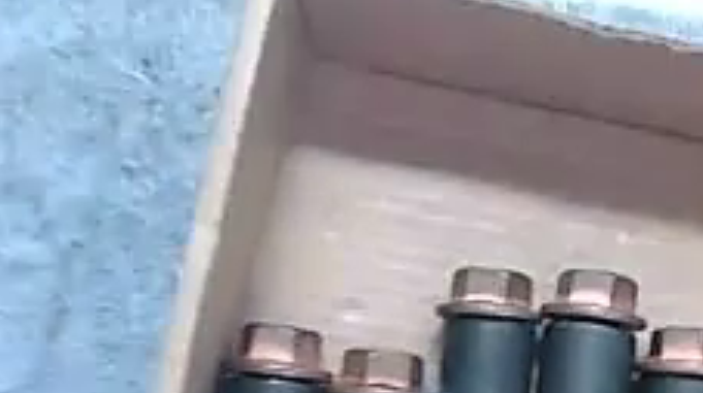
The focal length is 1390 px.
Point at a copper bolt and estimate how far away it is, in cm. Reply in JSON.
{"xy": [589, 292], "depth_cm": 25.9}
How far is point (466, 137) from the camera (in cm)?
27.8
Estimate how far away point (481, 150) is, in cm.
27.8
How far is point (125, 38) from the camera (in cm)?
27.7
